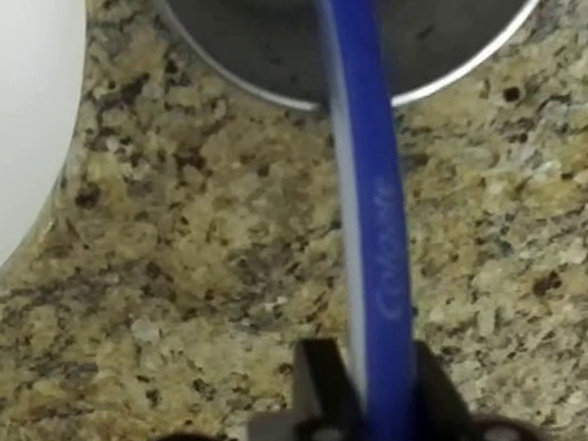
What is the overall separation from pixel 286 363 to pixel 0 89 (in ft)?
0.465

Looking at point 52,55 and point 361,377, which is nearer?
point 361,377

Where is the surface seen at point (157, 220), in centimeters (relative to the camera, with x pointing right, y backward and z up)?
(-4.7, -30.0, 0.0)

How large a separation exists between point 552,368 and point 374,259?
237 mm

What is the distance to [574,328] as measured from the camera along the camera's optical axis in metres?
0.346

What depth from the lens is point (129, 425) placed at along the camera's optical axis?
1.104 feet

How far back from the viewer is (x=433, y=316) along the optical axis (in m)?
0.334

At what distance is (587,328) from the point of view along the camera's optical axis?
0.347 meters

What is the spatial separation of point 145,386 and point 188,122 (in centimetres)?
10.6

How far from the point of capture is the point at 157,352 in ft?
1.062

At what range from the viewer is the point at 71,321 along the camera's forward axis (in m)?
0.313

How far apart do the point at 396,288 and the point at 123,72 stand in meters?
0.165

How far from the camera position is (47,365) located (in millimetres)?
319

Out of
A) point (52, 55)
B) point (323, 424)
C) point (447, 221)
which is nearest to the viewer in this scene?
point (323, 424)

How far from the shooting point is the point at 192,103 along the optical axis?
0.285 m

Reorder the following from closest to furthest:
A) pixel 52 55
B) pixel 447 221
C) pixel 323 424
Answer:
pixel 323 424, pixel 52 55, pixel 447 221

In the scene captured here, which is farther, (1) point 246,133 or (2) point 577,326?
(2) point 577,326

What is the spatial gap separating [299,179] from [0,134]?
0.102m

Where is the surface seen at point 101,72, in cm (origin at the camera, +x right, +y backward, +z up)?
(-6.0, -27.7, 4.6)

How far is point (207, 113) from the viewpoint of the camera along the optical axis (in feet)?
0.942

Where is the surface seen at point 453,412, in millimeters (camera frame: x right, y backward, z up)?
(25, -139, -30)

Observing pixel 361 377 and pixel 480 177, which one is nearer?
pixel 361 377

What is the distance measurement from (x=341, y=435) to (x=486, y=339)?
227 mm
